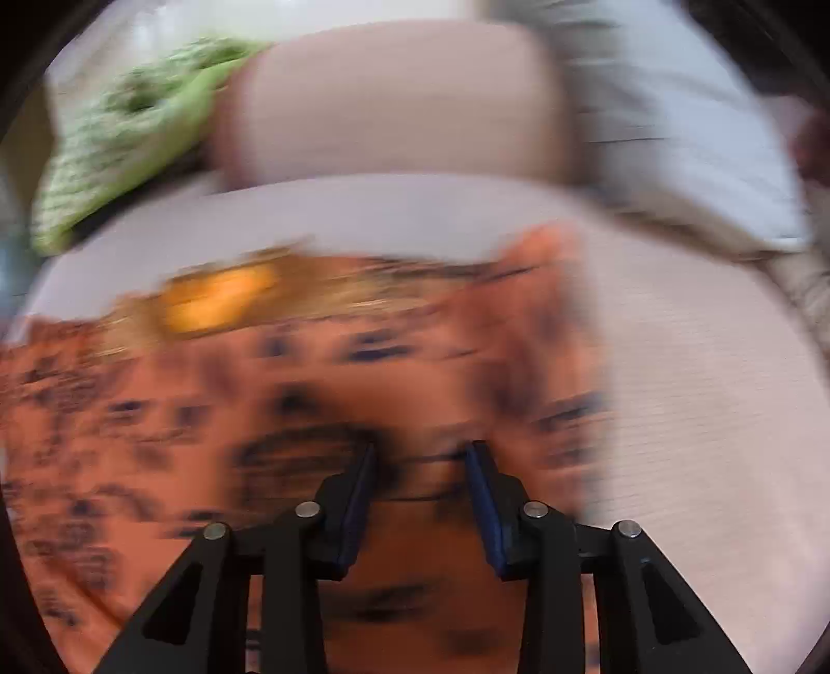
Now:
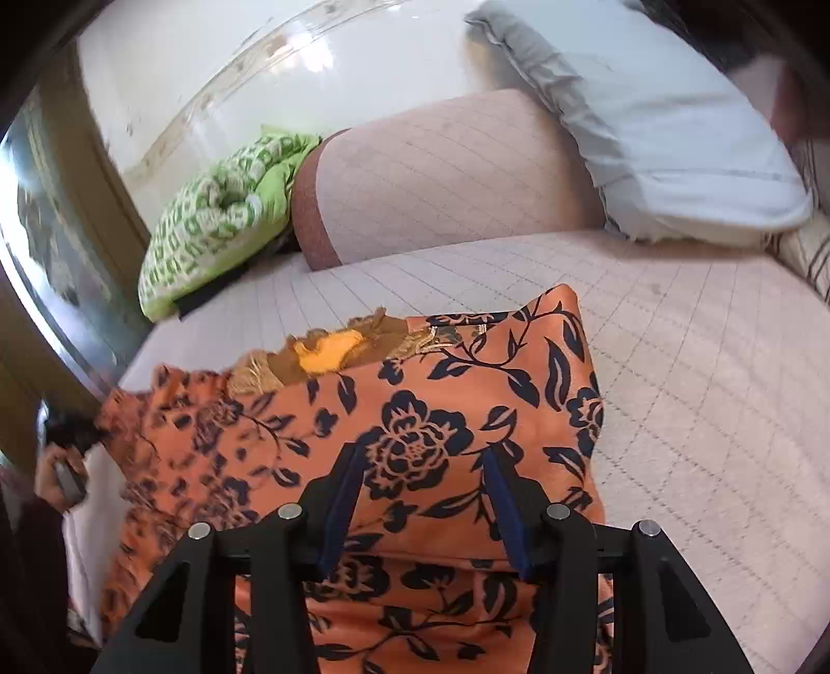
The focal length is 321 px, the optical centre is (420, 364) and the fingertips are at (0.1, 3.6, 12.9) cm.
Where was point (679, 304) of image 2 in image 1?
[675, 296]
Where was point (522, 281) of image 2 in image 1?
[490, 229]
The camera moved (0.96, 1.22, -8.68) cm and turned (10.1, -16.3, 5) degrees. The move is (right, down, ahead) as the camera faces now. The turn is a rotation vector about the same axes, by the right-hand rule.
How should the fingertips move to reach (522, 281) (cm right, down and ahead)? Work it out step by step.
Match in image 1: (490, 229)
Lens distortion: small
Corrected for the turn = (490, 229) rotated by (-10.1, 16.3, -5) degrees = (576, 272)
Shift in x = 576 - 522 = 54 px
Pixels from centre = 576 - 420 = 156 px
Depth = (focal length · move right - pixels from centre · move ahead) / shift = (321 · 0.96 - 156 · (-8.68)) / 54 = (308.16 - (-1354.08)) / 54 = 1662.24 / 54 = 30.8 cm
Right of the camera ≈ 10.3 cm
Down from the camera ≈ -8.5 cm
Offset = (right, down, depth) - fingertips = (10.3, -8.5, 30.8) - (0.1, 3.6, 12.9) = (10.2, -12.1, 17.9) cm
Would the fingertips close on that exact spot? no
